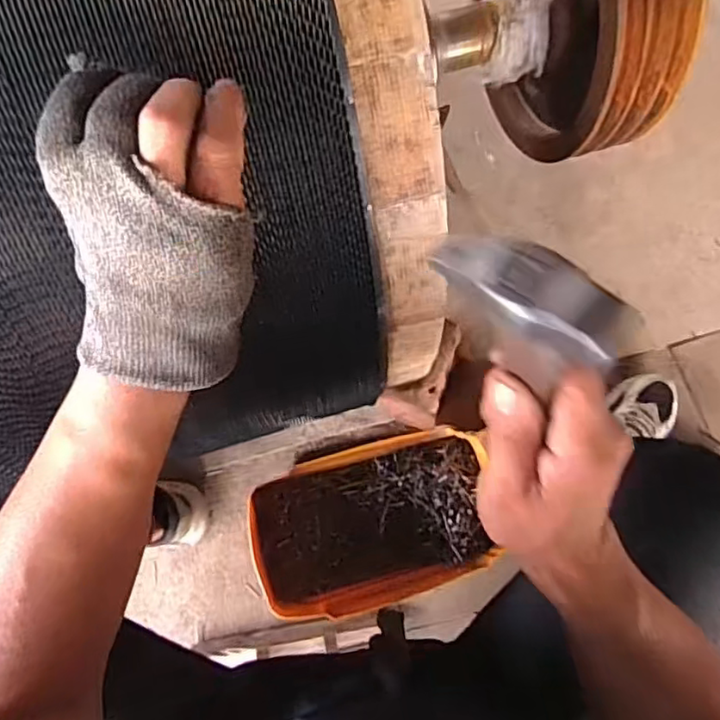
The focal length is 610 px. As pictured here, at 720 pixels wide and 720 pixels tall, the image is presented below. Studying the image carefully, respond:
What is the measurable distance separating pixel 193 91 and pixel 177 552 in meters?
0.79

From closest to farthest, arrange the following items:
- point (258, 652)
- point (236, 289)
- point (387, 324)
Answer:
point (236, 289), point (387, 324), point (258, 652)

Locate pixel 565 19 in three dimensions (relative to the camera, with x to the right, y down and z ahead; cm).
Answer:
(19.7, -33.1, 60.1)

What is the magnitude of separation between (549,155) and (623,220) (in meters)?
0.40

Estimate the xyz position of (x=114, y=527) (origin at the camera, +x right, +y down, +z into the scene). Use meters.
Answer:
(-0.132, 0.089, 0.321)

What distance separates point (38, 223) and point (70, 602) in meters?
0.20

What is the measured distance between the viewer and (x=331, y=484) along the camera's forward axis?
0.54 meters

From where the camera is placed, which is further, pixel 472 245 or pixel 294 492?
pixel 294 492

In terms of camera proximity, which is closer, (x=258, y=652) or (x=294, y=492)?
(x=294, y=492)

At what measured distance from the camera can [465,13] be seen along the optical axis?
601 millimetres

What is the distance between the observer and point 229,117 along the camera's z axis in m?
0.26

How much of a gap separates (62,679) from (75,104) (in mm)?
279

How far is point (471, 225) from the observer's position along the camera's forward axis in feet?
3.36

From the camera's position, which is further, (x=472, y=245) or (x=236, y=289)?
(x=236, y=289)

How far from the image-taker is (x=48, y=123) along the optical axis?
245mm

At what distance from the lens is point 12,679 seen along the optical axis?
29.4 centimetres

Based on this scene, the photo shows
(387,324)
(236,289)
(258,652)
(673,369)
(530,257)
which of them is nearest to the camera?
(530,257)

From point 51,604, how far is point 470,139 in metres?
0.97

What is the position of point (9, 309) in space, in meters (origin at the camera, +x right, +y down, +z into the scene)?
(-0.197, -0.028, 0.330)

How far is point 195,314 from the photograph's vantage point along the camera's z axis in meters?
0.28

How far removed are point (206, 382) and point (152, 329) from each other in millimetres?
46

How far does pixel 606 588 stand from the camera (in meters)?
0.35

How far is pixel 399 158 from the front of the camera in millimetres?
351
